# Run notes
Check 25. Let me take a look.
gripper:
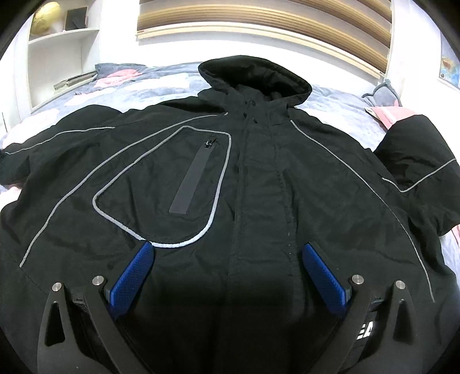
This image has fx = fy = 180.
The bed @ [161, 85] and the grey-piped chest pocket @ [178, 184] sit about 46.1cm from each other.
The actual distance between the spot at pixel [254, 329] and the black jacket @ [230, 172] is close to 13.1cm.
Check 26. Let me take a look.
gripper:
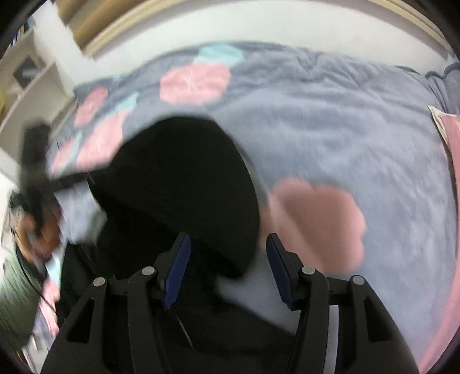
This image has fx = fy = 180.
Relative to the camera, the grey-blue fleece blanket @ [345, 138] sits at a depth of 22.9cm.
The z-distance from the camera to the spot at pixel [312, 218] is 20.3cm.
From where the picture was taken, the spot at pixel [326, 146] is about 23.4cm away.
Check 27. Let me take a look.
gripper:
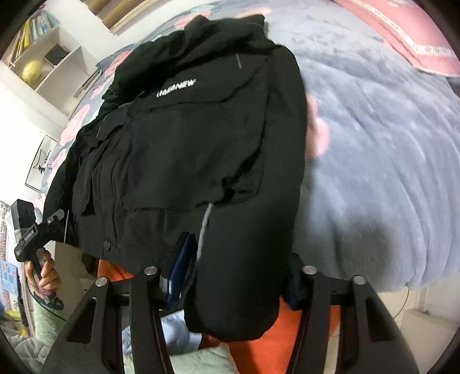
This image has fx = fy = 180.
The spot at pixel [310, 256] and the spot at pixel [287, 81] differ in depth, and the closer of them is the spot at pixel [310, 256].
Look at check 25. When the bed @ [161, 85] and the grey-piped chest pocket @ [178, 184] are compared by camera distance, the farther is the bed.
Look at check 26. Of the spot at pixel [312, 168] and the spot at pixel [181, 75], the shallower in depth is the spot at pixel [312, 168].
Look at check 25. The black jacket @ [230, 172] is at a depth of 16.5cm.
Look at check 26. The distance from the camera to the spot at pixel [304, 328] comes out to 4.4cm.
